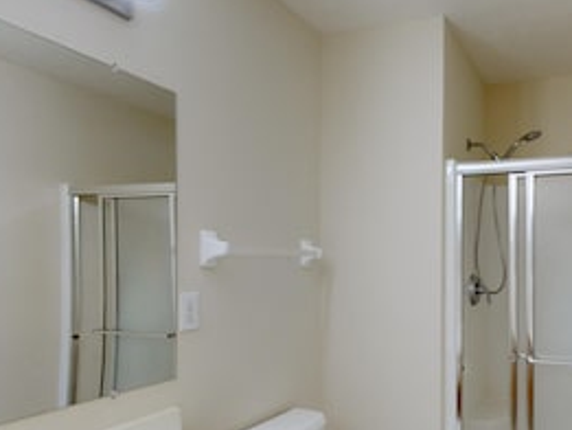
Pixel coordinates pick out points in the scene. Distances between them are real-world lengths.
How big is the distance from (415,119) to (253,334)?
1186 millimetres

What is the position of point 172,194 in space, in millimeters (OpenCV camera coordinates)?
(-323, -55, 1789)

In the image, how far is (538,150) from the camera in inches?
115

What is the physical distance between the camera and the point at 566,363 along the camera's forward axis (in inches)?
78.2

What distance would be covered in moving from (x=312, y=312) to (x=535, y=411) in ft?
3.73

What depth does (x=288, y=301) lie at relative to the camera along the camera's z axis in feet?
7.53

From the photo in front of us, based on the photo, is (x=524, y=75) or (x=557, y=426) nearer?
(x=557, y=426)

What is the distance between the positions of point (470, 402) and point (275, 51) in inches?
70.6

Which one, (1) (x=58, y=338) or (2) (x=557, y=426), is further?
(2) (x=557, y=426)

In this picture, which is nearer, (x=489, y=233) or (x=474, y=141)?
(x=489, y=233)

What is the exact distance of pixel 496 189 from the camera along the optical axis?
7.54 ft

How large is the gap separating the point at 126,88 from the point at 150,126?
115 millimetres

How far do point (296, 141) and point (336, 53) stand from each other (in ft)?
1.76

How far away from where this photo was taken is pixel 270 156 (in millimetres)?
2246

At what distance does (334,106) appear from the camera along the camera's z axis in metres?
2.59

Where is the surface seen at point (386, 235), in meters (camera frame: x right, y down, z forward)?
(0.49, 0.10, 2.38)

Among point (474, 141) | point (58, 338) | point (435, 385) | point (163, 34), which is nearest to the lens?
point (58, 338)

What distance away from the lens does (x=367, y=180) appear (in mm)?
2456

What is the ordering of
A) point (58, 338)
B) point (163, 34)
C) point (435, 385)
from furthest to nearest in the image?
point (435, 385) > point (163, 34) > point (58, 338)

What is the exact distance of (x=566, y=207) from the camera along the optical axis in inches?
80.5

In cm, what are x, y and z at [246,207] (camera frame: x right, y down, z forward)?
(-12, -2, 209)

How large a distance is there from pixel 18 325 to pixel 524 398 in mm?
1889

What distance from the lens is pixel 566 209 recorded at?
2045 millimetres
